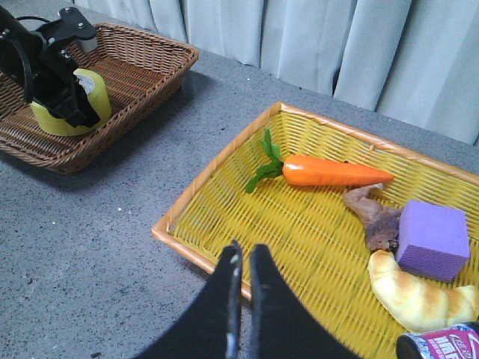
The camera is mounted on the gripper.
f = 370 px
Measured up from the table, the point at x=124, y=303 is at 0.0 centimetres.
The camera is 38.4 centimetres above the table.
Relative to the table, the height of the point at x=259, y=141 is 4.9 centimetres.
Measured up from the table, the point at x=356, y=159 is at 4.0 centimetres.
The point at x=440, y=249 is 6.6 centimetres above the table.
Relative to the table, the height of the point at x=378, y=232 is 3.7 centimetres.
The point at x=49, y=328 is 0.0 centimetres above the table.
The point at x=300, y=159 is 4.9 centimetres above the table.
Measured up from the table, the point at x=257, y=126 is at 6.6 centimetres.
